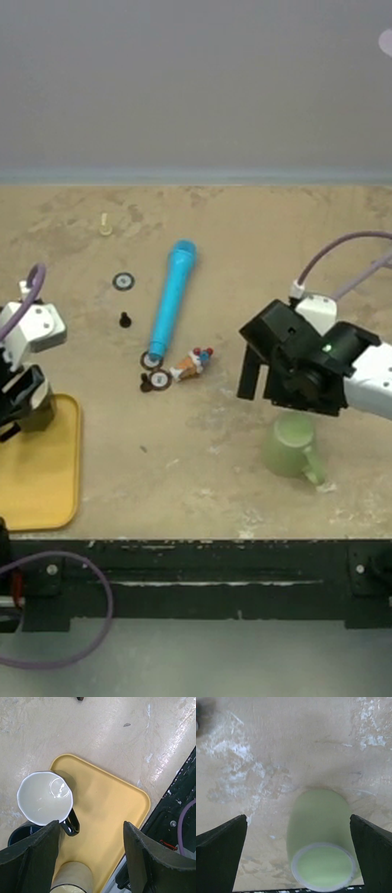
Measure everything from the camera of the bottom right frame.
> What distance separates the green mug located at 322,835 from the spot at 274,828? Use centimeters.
12.6
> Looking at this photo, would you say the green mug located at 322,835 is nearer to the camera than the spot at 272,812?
yes
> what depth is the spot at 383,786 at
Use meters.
0.224
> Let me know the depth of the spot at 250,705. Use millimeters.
208
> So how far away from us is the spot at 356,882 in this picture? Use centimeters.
28.4
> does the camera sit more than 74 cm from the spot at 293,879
no
